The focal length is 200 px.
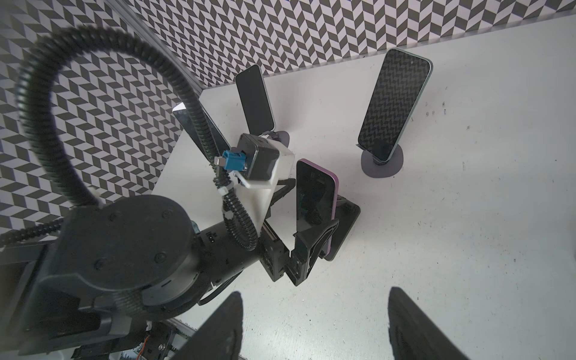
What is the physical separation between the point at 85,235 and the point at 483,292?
42.1cm

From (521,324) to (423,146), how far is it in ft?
0.92

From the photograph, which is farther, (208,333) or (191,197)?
(191,197)

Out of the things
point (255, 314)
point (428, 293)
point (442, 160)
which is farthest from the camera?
point (255, 314)

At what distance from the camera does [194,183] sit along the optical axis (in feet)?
2.03

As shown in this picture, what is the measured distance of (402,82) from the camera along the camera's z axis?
0.921 ft

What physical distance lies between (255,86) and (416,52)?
1.283ft

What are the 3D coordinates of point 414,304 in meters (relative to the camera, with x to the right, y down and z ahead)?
(0.040, 0.040, 0.075)

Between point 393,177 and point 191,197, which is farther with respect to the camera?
point 191,197

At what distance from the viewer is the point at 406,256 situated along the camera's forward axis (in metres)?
0.33

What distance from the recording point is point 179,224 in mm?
132

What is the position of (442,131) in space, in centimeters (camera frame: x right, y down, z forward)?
(25.9, -10.7, 38.6)

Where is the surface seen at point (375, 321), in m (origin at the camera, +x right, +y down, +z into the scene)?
(0.104, 0.194, 0.315)

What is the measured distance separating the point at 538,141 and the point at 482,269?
22.1 cm

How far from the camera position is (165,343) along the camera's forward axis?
435 millimetres

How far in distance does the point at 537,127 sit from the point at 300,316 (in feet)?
1.65

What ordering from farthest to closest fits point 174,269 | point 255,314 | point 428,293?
1. point 255,314
2. point 428,293
3. point 174,269

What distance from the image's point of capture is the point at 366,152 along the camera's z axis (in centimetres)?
43.1

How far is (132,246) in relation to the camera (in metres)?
0.12

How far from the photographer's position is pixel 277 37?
1.932 ft

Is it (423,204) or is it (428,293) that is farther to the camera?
(423,204)

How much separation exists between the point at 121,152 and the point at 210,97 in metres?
0.35

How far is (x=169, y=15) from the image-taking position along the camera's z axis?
0.61m
